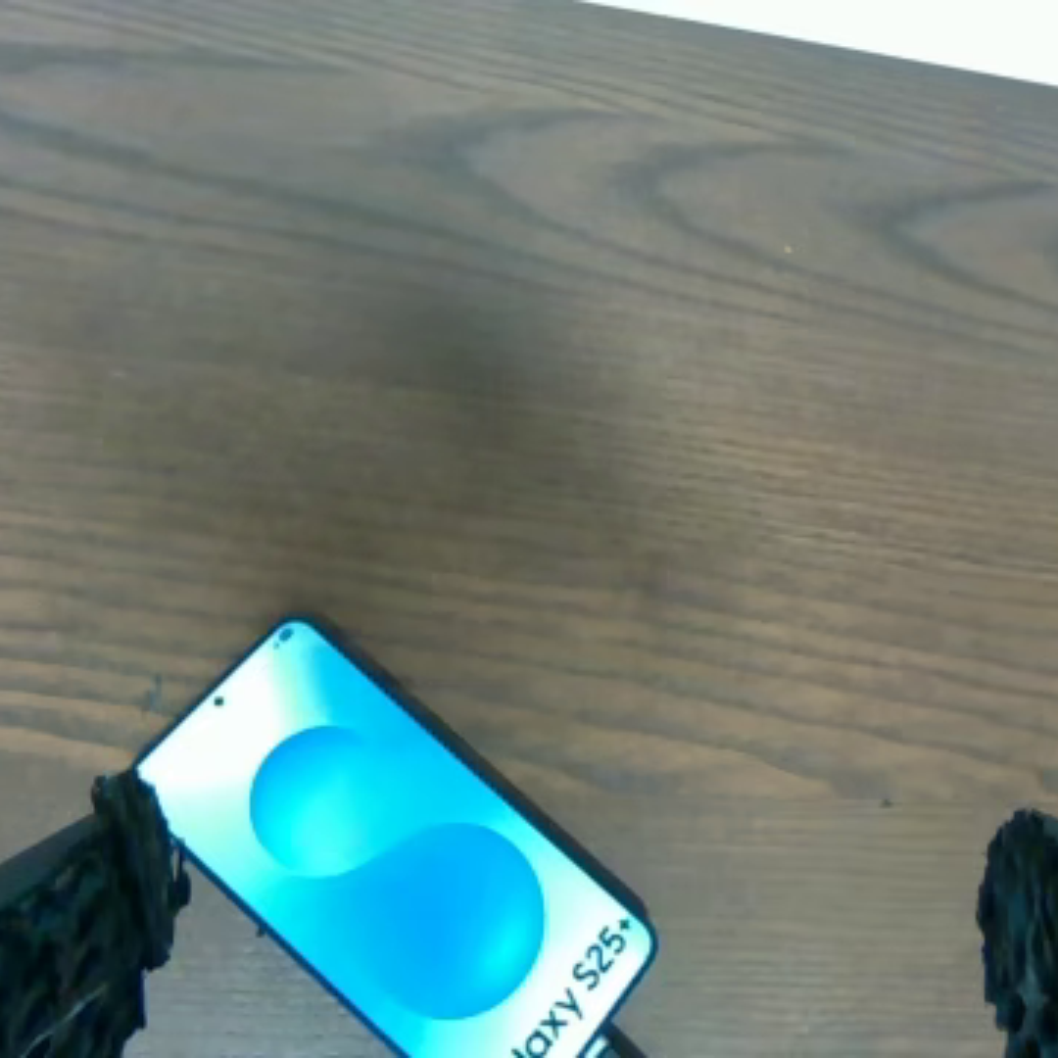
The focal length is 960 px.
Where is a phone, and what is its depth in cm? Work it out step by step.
Position in the image: (433, 897)
Edge pixels: (307, 966), (488, 765)
Span in pixels = sqrt((488 - 307)^2 + (966 - 765)^2) = 270 px
Actual span: about 7.7 cm
Depth = focal length * actual span / span in pixels = 960 * 7.7 / 270 = 27.4 cm
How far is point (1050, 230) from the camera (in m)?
0.443
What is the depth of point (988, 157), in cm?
45.2
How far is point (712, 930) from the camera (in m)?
0.306
